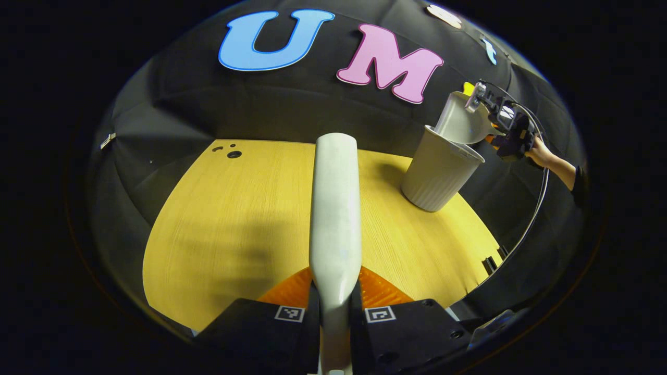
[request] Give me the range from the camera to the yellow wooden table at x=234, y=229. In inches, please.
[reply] ~12.3 in.
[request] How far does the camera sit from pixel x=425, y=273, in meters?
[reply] ~0.314 m.
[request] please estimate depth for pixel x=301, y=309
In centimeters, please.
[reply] ~6.7 cm.
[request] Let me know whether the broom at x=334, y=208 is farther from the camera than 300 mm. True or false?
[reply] False.
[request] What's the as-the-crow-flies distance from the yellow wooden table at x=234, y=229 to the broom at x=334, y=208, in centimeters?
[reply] ~30.0 cm.
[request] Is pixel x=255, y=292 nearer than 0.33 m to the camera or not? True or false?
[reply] True.
